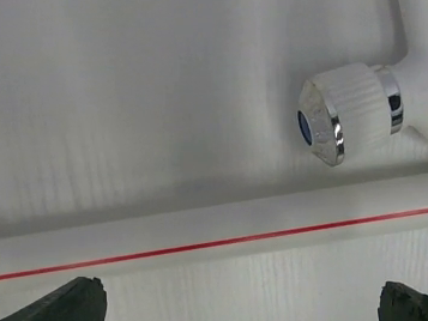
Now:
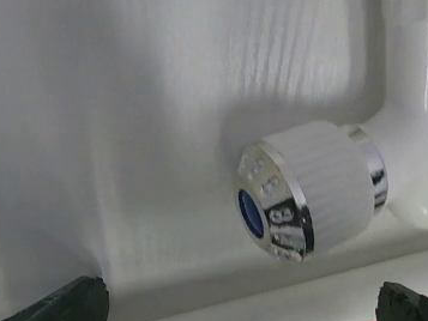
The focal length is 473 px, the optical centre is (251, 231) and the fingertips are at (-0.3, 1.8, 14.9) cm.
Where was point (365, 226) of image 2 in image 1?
[386, 143]
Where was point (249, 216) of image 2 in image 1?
[304, 130]
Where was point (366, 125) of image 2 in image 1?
[393, 65]
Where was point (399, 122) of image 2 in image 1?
[415, 63]
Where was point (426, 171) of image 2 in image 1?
out of view
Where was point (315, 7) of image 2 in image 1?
out of view
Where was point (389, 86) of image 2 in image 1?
[407, 36]
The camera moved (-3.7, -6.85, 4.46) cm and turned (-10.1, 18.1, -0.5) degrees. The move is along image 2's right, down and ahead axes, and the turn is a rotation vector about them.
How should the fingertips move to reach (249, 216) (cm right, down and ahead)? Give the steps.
Match in image 1: (304, 130)
Lens distortion: small
Without the rotation = (304, 130) rotated by (10.1, -18.1, 0.5) degrees = (153, 35)
Parallax in y = 35 - 216 = -181 px
Pixels from centre = 35 - 231 = -196 px
Depth = (focal length × move down - pixels from centre × move ahead) / parallax = (473 × (-6.85) - (-196) × 4.46) / (-181) = (-3240.05 - (-874.16)) / (-181) = -2365.89 / (-181) = 13.1 cm
Right of the camera = (x - centre x) × depth / focal length = (249 - 251) × 13.1 / 473 = -0.1 cm
Down from the camera = (y - centre y) × depth / focal length = (216 - 231) × 13.1 / 473 = -0.4 cm
Offset = (right, down, depth) - fingertips = (-0.1, -0.4, 13.1) - (-0.3, 1.8, 14.9) = (0.2, -2.2, -1.8) cm
Would the fingertips close on that exact spot? no
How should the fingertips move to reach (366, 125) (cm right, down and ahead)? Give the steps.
Match in image 1: (393, 65)
Lens distortion: small
Without the rotation = (393, 65) rotated by (10.1, -18.1, 0.5) degrees = (246, -26)
Parallax in y = -26 - 125 = -151 px
Pixels from centre = -26 - 231 = -257 px
Depth = (focal length × move down - pixels from centre × move ahead) / parallax = (473 × (-6.85) - (-257) × 4.46) / (-151) = (-3240.05 - (-1146.22)) / (-151) = -2093.83 / (-151) = 13.9 cm
Right of the camera = (x - centre x) × depth / focal length = (366 - 251) × 13.9 / 473 = 3.4 cm
Down from the camera = (y - centre y) × depth / focal length = (125 - 231) × 13.9 / 473 = -3.1 cm
Offset = (right, down, depth) - fingertips = (3.4, -3.1, 13.9) - (-0.3, 1.8, 14.9) = (3.7, -4.9, -1.0) cm
Would the fingertips close on that exact spot? no
